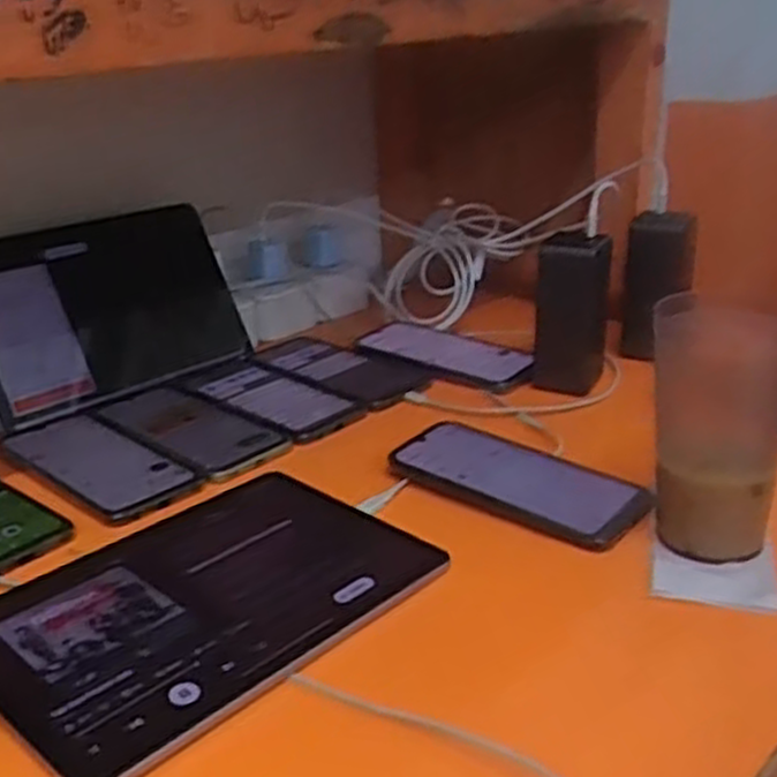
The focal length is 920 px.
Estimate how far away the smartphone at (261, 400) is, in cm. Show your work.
Edge pixels: (182, 384), (363, 414)
Physical span parallel to the image plane ~ 15.7 cm
Apparent span = sqrt((363 - 182)**2 + (414 - 384)**2) = 183 px
Distance from the camera = focal length * physical span / apparent span = 920 * 15.7 / 183 = 78.9 cm
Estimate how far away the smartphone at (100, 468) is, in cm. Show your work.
Edge pixels: (0, 444), (198, 483)
Physical span parallel to the image plane ~ 14.7 cm
Apparent span = sqrt((198 - 0)**2 + (483 - 444)**2) = 202 px
Distance from the camera = focal length * physical span / apparent span = 920 * 14.7 / 202 = 67.0 cm
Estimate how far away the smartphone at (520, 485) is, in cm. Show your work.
Edge pixels: (406, 441), (633, 525)
Physical span parallel to the image plane ~ 16.8 cm
Apparent span = sqrt((633 - 406)**2 + (525 - 441)**2) = 242 px
Distance from the camera = focal length * physical span / apparent span = 920 * 16.8 / 242 = 63.9 cm
